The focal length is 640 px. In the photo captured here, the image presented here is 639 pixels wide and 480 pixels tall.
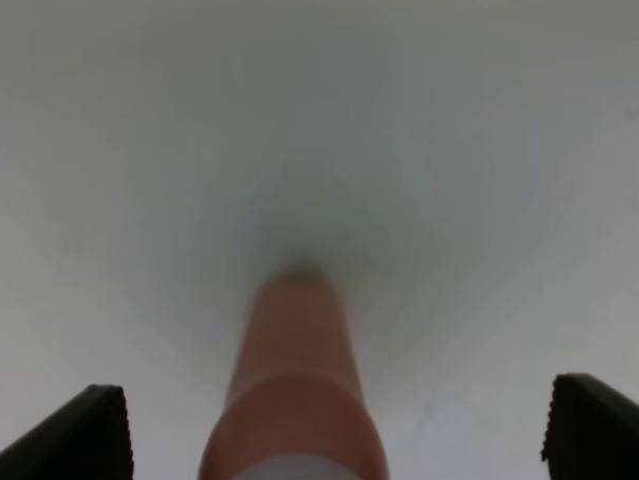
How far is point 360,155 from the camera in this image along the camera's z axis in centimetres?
18.6

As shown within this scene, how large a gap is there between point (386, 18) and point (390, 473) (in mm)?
136

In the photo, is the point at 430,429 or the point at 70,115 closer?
the point at 70,115

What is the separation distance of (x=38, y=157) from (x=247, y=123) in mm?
58

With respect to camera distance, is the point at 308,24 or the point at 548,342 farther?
the point at 548,342

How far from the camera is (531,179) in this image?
0.192 meters

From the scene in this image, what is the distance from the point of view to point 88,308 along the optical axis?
0.184m

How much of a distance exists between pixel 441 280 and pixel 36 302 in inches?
4.64

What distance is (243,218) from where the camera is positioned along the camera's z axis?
0.185 meters

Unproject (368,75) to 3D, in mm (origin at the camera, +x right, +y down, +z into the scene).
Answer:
(14, -47, 182)

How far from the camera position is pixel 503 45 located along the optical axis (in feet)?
0.607

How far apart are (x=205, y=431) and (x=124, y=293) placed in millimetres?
48

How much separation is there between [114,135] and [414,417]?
0.122 m

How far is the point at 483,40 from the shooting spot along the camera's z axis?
0.184 m

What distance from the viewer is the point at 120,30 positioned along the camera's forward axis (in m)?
0.174

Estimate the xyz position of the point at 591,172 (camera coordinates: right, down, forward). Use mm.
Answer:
(82, -20, 193)

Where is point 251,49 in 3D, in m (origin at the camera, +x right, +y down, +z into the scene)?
(-0.019, -0.053, 0.178)

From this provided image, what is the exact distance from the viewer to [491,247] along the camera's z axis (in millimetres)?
193

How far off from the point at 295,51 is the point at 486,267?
0.280ft

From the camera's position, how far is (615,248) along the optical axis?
0.647 feet

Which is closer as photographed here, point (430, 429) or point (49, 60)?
point (49, 60)
